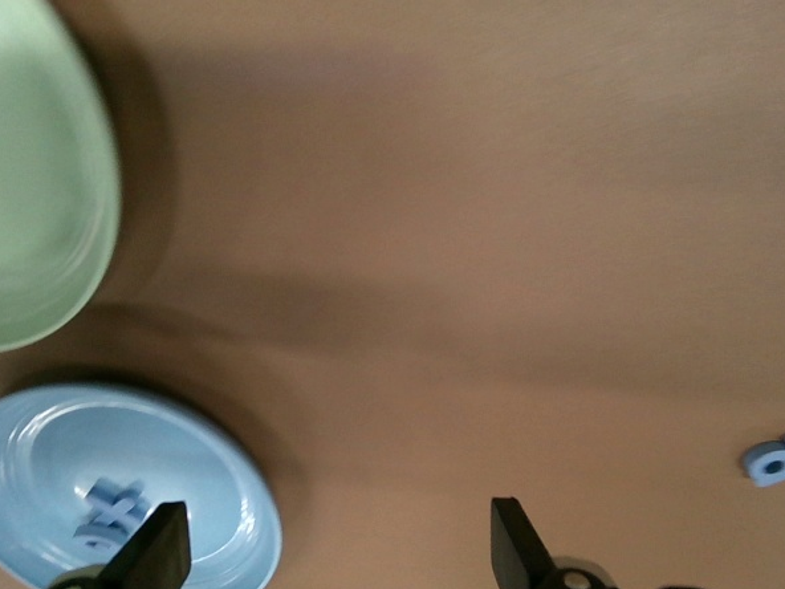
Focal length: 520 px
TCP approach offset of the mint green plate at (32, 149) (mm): 80
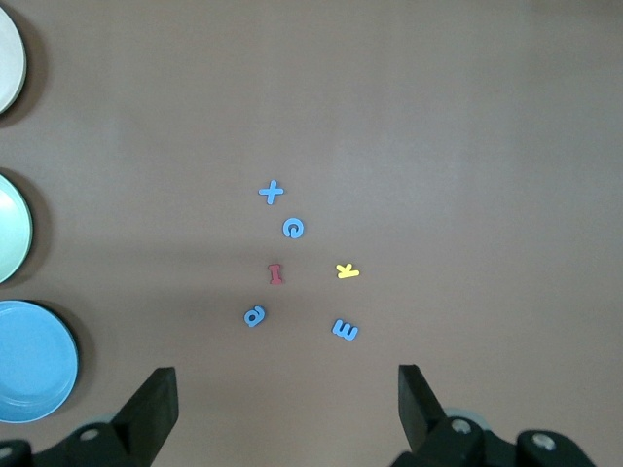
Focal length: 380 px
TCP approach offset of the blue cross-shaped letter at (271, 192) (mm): 434
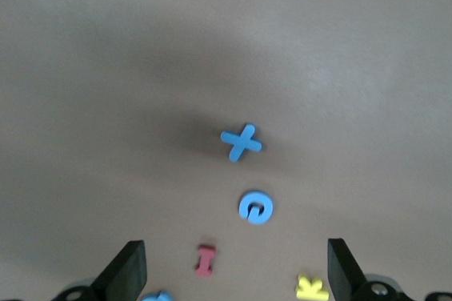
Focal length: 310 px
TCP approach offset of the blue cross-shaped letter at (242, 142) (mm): 121
